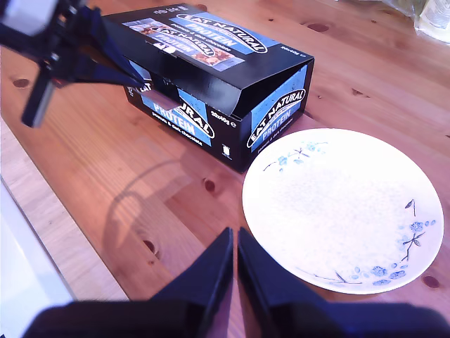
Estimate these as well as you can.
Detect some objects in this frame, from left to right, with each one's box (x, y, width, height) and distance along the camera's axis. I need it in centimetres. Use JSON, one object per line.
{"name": "black cardboard snack box", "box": [103, 4, 211, 168], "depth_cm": 32.0}
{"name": "white floral plate", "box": [243, 129, 201, 165], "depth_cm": 34.6}

